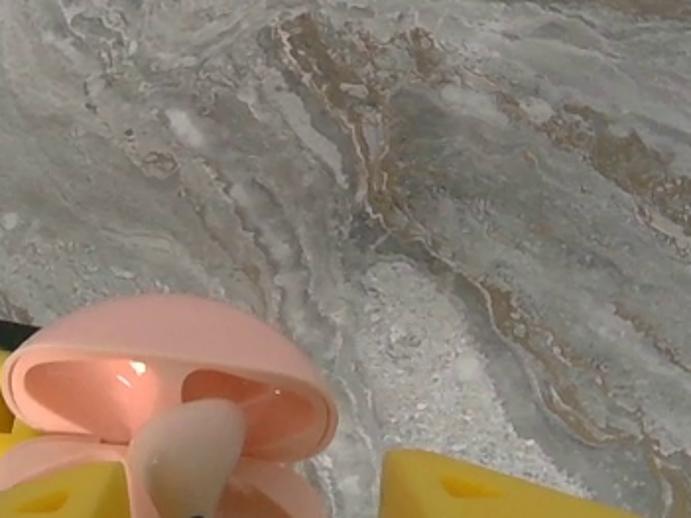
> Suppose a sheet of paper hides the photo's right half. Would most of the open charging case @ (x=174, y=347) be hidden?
no
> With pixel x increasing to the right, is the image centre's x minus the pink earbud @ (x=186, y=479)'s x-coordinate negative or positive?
positive
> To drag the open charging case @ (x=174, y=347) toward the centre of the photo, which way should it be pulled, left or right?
right
